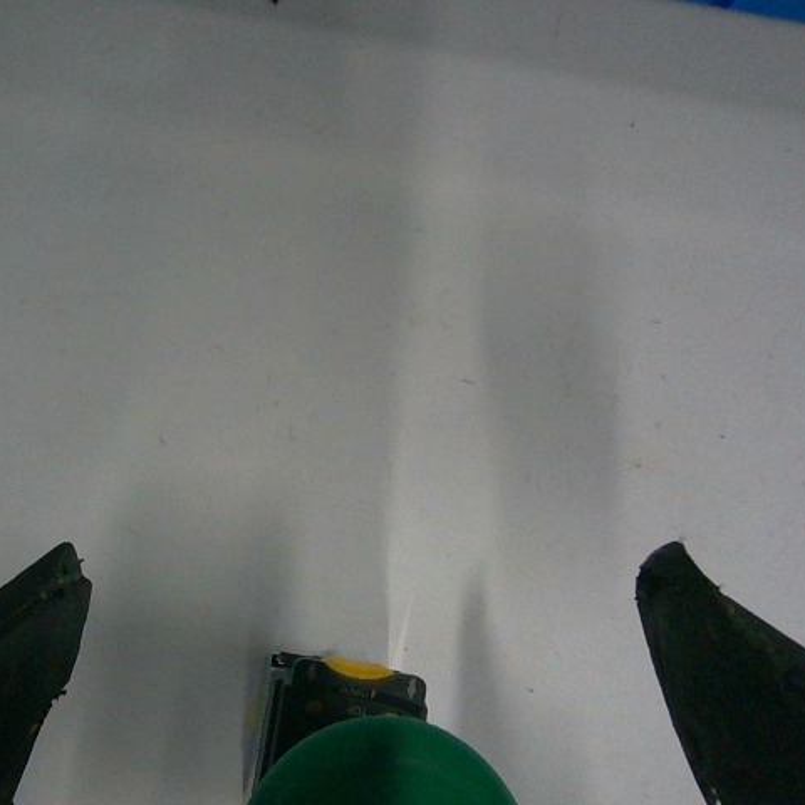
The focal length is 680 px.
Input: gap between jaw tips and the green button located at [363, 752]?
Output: 25 mm
